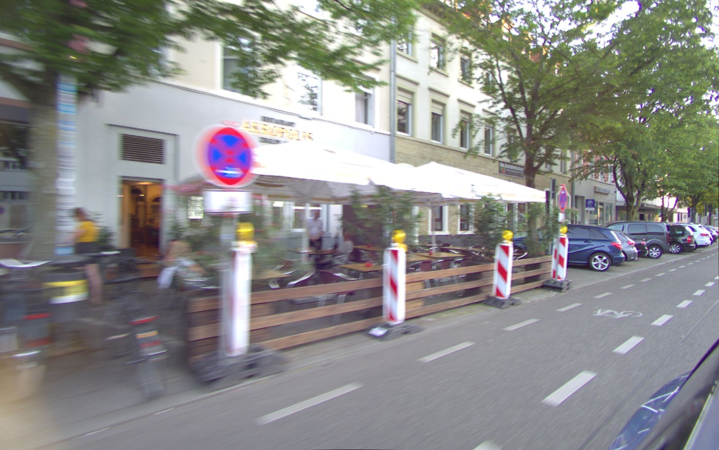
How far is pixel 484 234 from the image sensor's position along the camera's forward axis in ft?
25.9

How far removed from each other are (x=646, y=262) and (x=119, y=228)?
60.9 ft

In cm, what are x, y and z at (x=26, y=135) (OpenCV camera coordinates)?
(-893, -223, 1011)

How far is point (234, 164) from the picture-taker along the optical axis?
12.2ft

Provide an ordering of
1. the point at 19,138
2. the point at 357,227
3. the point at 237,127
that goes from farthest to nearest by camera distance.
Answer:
1. the point at 19,138
2. the point at 357,227
3. the point at 237,127

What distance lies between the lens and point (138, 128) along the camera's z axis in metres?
8.95

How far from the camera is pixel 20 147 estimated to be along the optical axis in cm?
1134

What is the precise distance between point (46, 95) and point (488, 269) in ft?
23.9

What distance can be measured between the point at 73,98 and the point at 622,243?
14884 mm

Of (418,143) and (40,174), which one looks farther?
(418,143)

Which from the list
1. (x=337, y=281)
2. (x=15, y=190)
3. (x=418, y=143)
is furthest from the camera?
(x=418, y=143)

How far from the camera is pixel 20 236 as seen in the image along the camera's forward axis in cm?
773

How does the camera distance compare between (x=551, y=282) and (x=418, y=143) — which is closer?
(x=551, y=282)

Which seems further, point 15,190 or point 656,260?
point 656,260

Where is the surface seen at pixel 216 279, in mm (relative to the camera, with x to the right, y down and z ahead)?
(-2159, 883, 5798)

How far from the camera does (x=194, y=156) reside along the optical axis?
9746mm

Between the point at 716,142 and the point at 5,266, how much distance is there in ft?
112

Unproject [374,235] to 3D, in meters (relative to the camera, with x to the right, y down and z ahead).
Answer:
(0.30, 0.22, 5.62)

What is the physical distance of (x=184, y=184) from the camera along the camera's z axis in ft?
12.5

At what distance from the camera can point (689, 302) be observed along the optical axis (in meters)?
7.25

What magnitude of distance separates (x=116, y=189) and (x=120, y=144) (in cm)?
101

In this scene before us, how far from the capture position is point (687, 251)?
21105 mm

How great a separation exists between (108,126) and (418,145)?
11.0 metres
